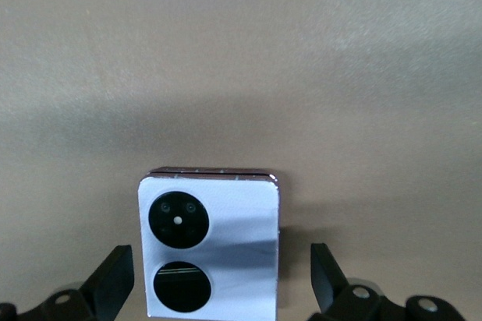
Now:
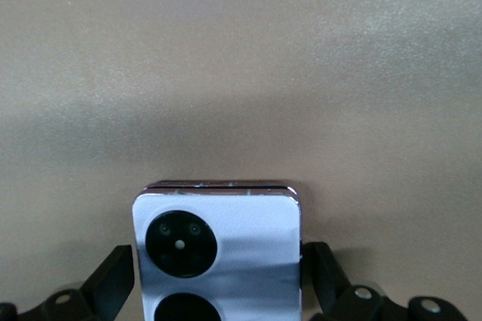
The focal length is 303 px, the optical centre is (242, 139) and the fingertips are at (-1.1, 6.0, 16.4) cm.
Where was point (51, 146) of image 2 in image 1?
[66, 135]
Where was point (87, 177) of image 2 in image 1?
[97, 162]
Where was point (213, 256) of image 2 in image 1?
[205, 230]
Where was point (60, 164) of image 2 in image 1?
[73, 151]
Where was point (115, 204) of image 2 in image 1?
[121, 186]
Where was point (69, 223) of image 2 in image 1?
[79, 202]
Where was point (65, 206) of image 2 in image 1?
[76, 187]
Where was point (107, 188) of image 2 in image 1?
[114, 173]
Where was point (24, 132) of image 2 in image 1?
[42, 122]
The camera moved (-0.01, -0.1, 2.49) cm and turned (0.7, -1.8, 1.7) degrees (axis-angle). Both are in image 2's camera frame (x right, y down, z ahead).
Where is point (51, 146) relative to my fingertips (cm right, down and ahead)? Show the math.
In image 1: (66, 135)
Lens distortion: small
Corrected for the turn = (66, 135) rotated by (-0.7, 1.8, -1.7) degrees = (79, 144)
Shift in x = 79 - 51 = 28 px
Pixels from centre = 79 - 242 = -163 px
Depth = (focal length * move right - pixels from centre * move ahead) / shift = (303 * (-0.01) - (-163) * 2.49) / 28 = (-3.03 - (-405.87)) / 28 = 402.84 / 28 = 14.4 cm
Right of the camera = (x - centre x) * depth / focal length = (51 - 242) * 14.4 / 303 = -9.1 cm
Down from the camera = (y - centre y) * depth / focal length = (146 - 139) * 14.4 / 303 = 0.3 cm
Offset = (right, down, depth) - fingertips = (-9.1, 0.3, 14.4) - (-1.1, 6.0, 16.4) = (-8.0, -5.7, -2.0) cm
Between the fingers? no
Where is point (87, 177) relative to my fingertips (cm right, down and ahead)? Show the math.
In image 1: (97, 162)
Lens distortion: small
Corrected for the turn = (97, 162) rotated by (-0.7, 1.8, -1.7) degrees = (109, 169)
Shift in x = 109 - 87 = 22 px
Pixels from centre = 109 - 242 = -133 px
Depth = (focal length * move right - pixels from centre * move ahead) / shift = (303 * (-0.01) - (-133) * 2.49) / 22 = (-3.03 - (-331.17)) / 22 = 328.14 / 22 = 14.9 cm
Right of the camera = (x - centre x) * depth / focal length = (87 - 242) * 14.9 / 303 = -7.6 cm
Down from the camera = (y - centre y) * depth / focal length = (177 - 139) * 14.9 / 303 = 1.9 cm
Offset = (right, down, depth) - fingertips = (-7.6, 1.9, 14.9) - (-1.1, 6.0, 16.4) = (-6.5, -4.1, -1.5) cm
Between the fingers? no
